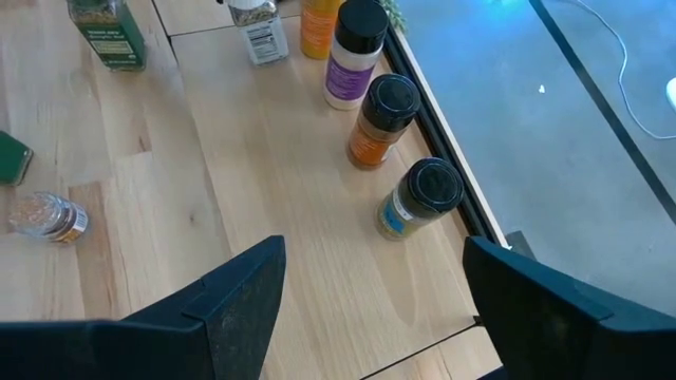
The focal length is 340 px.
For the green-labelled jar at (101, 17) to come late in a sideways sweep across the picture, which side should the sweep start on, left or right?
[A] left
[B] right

B

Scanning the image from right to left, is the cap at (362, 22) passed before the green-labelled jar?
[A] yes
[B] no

A

